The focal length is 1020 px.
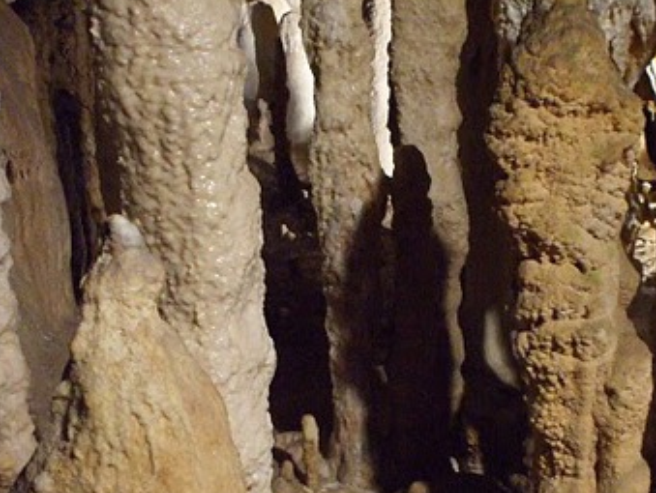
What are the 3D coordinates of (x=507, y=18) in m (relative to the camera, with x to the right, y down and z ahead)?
(0.94, -1.18, 5.41)

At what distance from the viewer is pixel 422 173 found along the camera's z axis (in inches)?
245

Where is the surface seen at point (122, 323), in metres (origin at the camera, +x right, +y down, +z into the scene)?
(-0.46, 0.18, 2.31)

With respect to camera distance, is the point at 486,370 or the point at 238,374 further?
the point at 486,370

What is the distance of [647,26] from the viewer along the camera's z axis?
518 cm

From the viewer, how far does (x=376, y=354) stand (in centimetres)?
636

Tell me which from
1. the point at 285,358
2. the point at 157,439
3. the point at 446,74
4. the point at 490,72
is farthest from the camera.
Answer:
the point at 285,358

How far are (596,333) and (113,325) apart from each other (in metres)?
2.63

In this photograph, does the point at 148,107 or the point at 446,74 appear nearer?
the point at 148,107

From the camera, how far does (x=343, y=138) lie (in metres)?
6.04

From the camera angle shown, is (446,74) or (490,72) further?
(446,74)

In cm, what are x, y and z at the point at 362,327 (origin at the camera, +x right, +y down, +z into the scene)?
(21, 50, 621)

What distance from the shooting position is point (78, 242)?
31.9ft

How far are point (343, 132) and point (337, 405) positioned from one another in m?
1.65

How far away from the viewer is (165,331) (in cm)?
238

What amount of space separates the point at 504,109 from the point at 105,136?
1.62 metres

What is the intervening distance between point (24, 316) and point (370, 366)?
6.88 feet

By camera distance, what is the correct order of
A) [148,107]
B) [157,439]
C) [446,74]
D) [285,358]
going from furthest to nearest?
1. [285,358]
2. [446,74]
3. [148,107]
4. [157,439]

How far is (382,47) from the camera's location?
14.3 metres

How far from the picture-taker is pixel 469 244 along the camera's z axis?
6255mm

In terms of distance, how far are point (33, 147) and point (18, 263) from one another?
2.75 ft

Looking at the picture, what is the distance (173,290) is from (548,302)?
1585mm

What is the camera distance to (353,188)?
6073 mm
